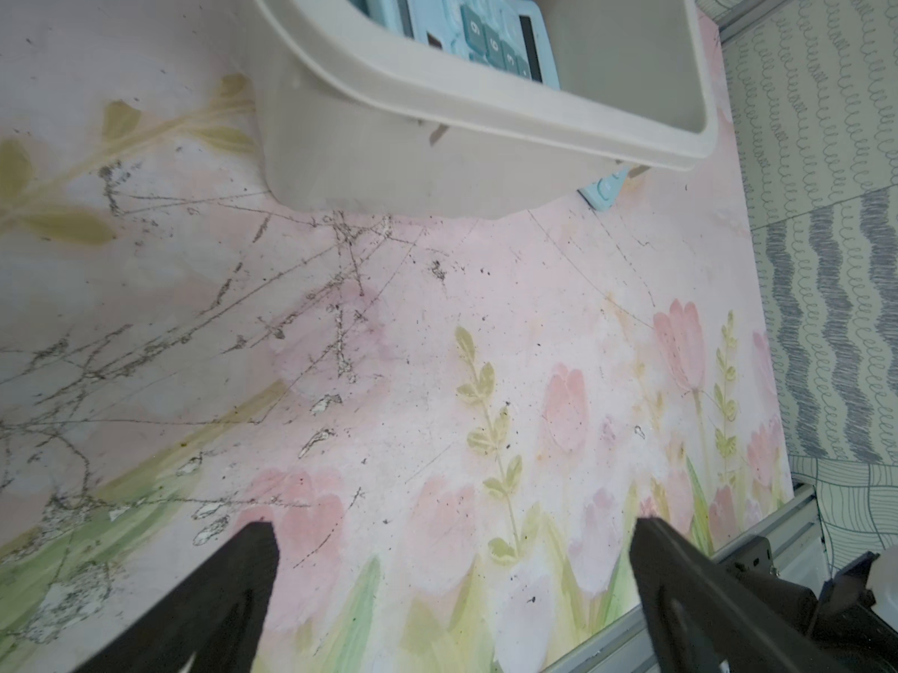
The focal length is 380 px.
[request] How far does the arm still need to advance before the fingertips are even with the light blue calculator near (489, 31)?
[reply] approximately 170 millimeters
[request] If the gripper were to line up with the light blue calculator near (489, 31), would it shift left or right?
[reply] right
